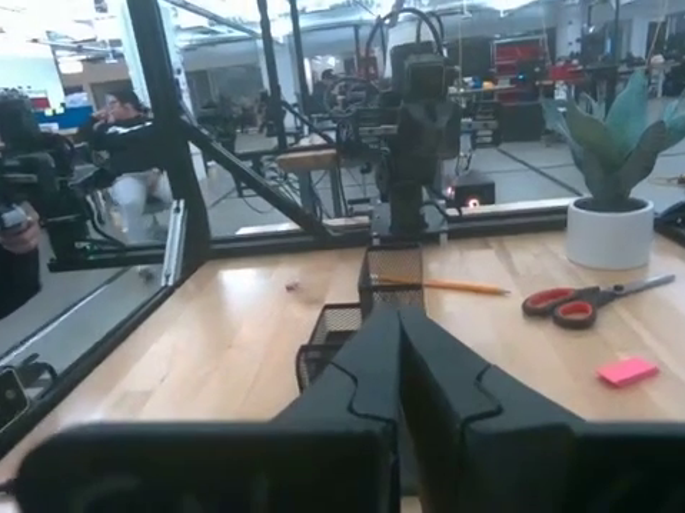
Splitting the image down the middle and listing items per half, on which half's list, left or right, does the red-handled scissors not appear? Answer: Left
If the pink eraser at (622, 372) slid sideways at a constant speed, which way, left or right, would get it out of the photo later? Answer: Left
